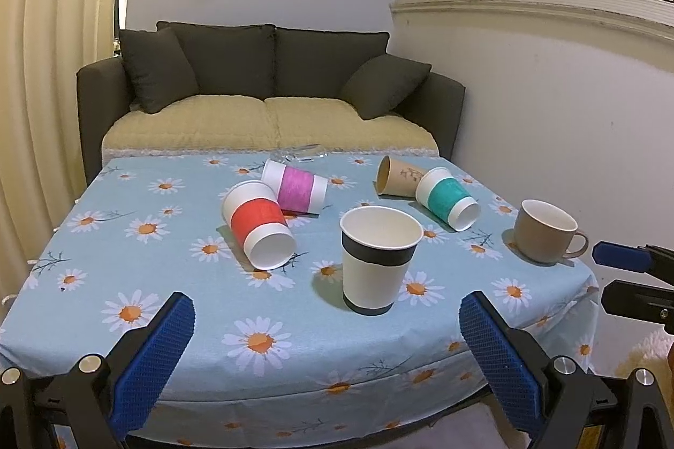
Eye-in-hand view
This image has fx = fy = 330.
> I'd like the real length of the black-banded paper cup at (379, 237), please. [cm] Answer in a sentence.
The real-world length of the black-banded paper cup at (379, 237) comes to approximately 10.3cm.
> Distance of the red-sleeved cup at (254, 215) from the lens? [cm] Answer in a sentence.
Measured from the camera, the red-sleeved cup at (254, 215) is 35.2cm away.
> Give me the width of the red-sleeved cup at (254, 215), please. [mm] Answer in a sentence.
The physical width of the red-sleeved cup at (254, 215) comes out to 58mm.
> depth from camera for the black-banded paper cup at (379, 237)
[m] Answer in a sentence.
The camera sees the black-banded paper cup at (379, 237) at a depth of 0.283m.
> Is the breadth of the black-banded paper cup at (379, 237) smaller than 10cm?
yes
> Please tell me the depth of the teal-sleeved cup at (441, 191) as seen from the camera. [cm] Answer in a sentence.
The distance from the camera to the teal-sleeved cup at (441, 191) is 48.5cm.
